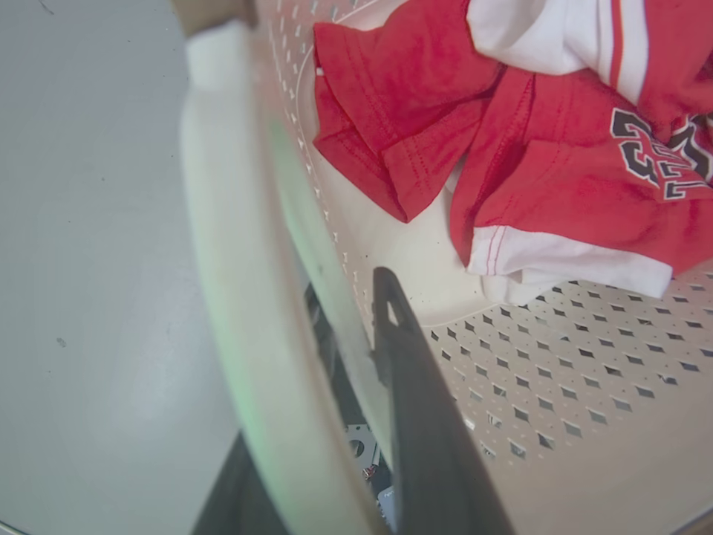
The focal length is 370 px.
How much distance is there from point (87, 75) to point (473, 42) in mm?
455

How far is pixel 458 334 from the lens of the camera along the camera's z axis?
0.246m

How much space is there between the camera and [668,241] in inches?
7.78

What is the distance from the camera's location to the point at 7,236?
1.468ft

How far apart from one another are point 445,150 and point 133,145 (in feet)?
1.337

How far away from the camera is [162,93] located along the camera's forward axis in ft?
1.434

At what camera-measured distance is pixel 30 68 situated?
0.404 m

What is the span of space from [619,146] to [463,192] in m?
0.087

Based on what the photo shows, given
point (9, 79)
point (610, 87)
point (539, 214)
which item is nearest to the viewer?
point (610, 87)

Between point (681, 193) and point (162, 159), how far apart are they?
1.671 ft

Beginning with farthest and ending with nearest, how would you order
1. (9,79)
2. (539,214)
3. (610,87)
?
(9,79) → (539,214) → (610,87)

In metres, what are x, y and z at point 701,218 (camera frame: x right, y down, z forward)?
(0.191, -0.027, 0.190)

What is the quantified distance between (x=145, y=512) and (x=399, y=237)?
473 mm

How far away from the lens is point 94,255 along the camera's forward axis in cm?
47.1

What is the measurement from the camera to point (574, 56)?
0.582ft

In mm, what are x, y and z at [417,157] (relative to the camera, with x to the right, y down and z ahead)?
(38, -69, 226)

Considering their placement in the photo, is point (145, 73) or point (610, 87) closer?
point (610, 87)

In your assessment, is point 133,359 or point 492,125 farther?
point 133,359

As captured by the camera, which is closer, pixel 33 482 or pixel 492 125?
pixel 492 125

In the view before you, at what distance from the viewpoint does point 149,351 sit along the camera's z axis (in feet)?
1.313

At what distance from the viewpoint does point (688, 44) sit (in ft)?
0.495

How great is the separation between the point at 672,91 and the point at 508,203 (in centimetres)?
9.3

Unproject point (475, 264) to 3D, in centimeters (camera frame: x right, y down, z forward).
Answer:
(7.9, -0.2, 23.8)
